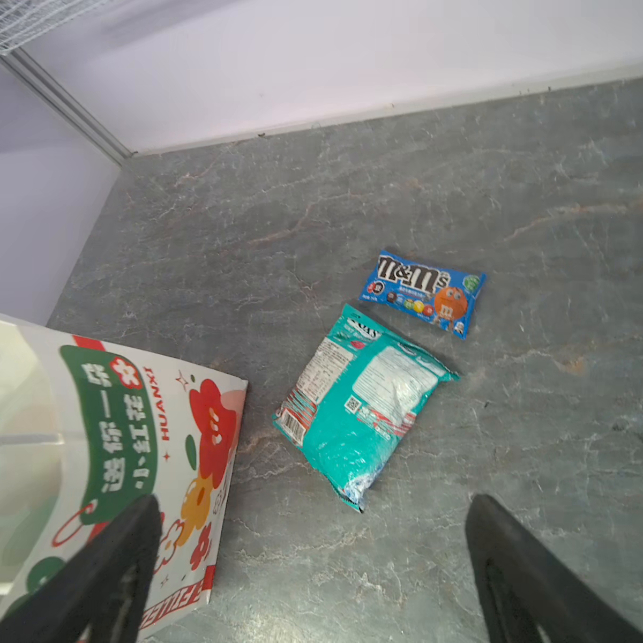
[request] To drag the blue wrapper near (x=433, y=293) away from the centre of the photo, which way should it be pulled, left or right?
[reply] right
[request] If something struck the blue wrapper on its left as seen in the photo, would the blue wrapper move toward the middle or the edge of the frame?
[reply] the edge
